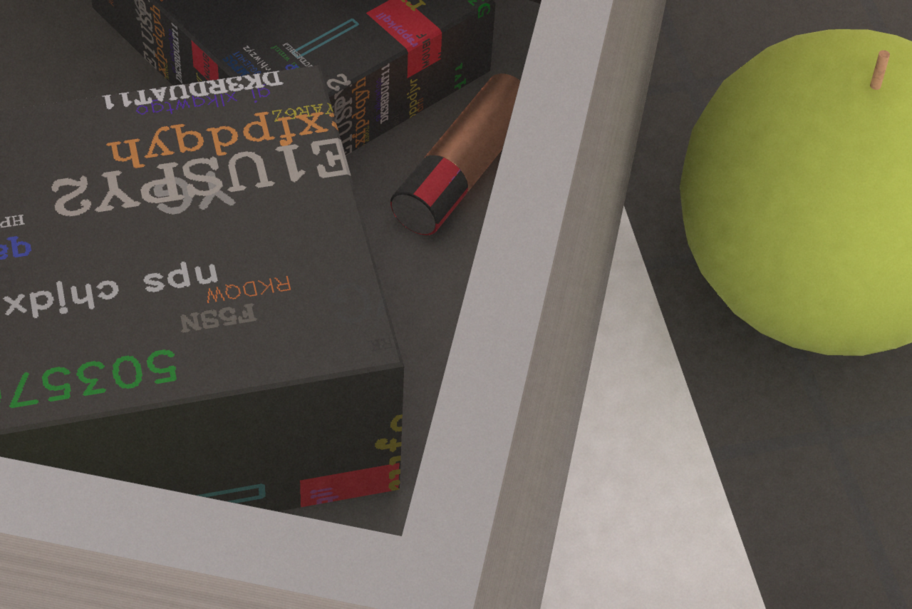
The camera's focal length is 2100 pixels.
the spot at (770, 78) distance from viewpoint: 48.8 cm
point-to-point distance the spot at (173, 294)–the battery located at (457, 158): 10.4 cm
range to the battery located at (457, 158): 53.4 cm
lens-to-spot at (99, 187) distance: 47.6 cm
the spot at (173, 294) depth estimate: 45.8 cm
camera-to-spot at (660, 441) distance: 50.3 cm
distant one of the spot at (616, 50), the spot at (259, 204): The spot at (259, 204)
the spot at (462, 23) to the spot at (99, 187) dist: 11.9 cm
